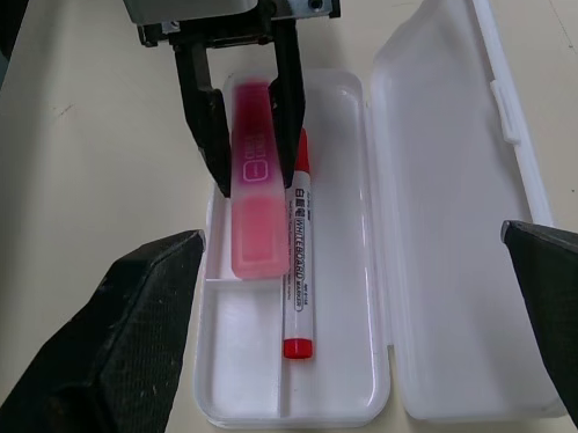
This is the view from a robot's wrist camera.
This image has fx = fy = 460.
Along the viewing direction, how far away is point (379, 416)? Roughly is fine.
approx. 8 inches

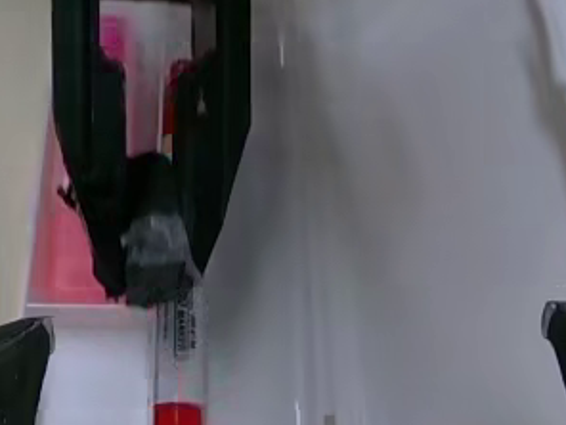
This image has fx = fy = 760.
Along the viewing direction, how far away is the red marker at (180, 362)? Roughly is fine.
approx. 8 inches

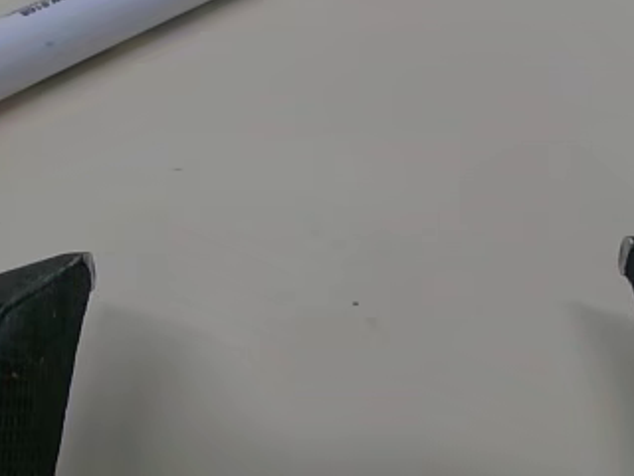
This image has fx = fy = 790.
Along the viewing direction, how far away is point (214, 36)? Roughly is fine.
approx. 6 inches

